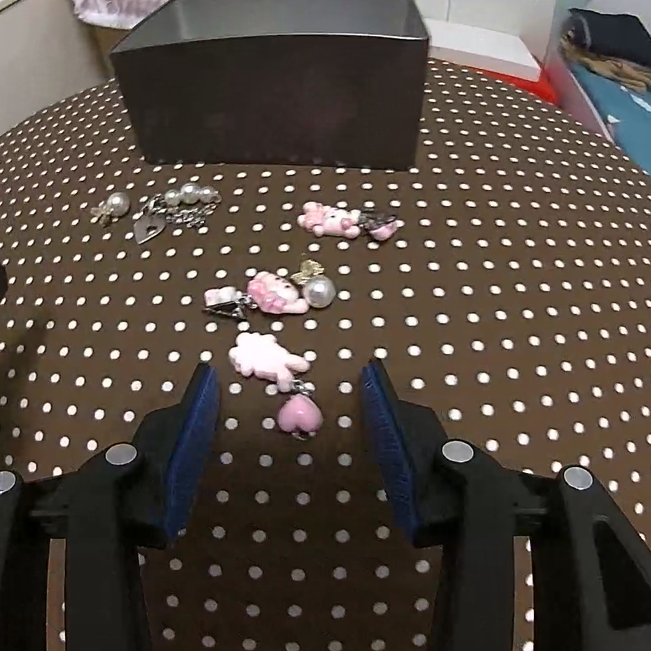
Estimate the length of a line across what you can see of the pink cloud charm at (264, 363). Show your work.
Real span ≈ 1.3 cm
Edge pixels: (255, 377), (279, 344)
Span in the image = √((279 − 255)² + (377 − 344)²) = 41 px
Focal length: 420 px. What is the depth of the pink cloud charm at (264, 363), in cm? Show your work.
Distance from the camera = focal length × real span / span in the image = 420 × 1.3 / 41 = 13.3 cm
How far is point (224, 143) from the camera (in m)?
0.193
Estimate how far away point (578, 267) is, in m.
0.148
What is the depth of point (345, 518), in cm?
10.4
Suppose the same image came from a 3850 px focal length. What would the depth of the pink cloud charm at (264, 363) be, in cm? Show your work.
Distance from the camera = focal length × real span / span in the image = 3850 × 1.3 / 41 = 122.1 cm
